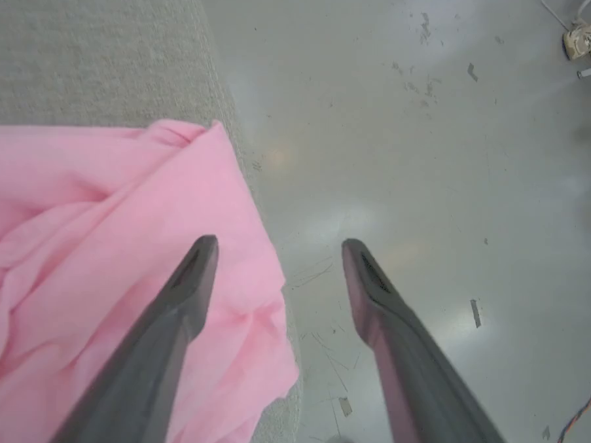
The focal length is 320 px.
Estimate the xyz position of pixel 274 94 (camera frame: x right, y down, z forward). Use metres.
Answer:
(-0.027, -0.172, 0.435)

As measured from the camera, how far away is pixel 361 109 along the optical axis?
486 mm

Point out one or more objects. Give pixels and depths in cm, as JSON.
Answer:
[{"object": "glossy grey floor", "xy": [425, 144], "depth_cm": 54.7}]

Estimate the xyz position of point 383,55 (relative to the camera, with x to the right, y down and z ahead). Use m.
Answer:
(0.143, -0.268, 0.528)

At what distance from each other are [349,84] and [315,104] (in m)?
0.071

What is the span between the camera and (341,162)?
459 millimetres

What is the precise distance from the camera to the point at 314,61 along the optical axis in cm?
46.4

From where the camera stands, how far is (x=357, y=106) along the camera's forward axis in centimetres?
48.1

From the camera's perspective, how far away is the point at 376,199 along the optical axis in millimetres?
479

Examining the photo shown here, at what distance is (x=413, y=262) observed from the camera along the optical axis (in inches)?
20.02

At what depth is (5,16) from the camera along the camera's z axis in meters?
0.130

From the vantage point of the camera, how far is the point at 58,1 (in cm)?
14.2
